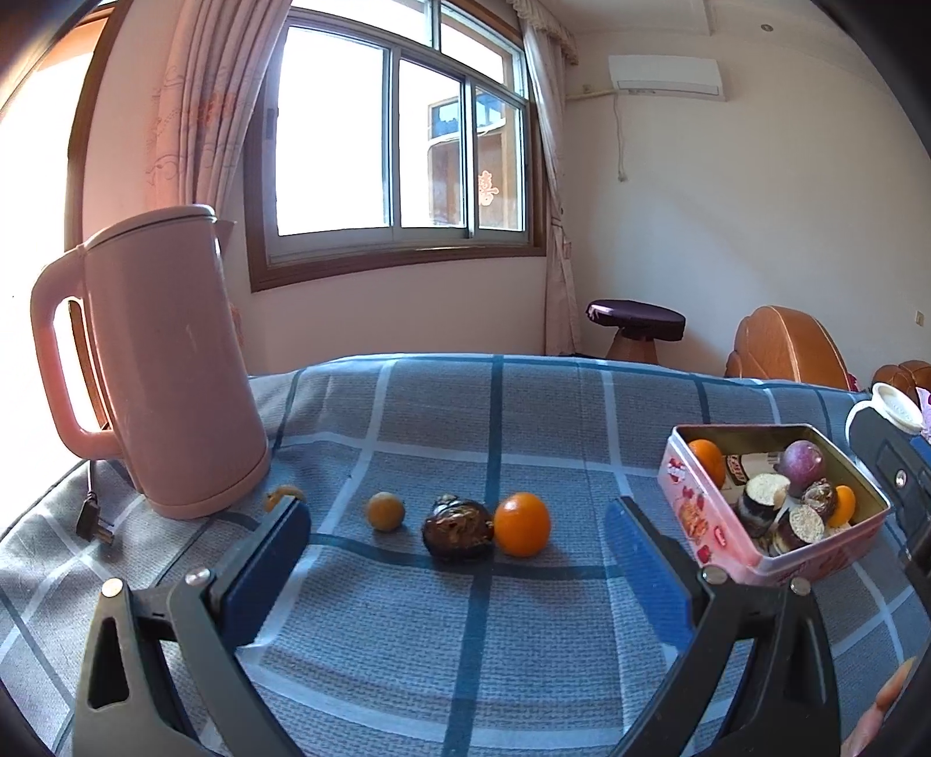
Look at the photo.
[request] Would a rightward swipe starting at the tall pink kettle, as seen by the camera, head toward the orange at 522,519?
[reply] yes
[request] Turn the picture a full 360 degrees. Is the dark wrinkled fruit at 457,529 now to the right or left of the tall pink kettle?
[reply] right
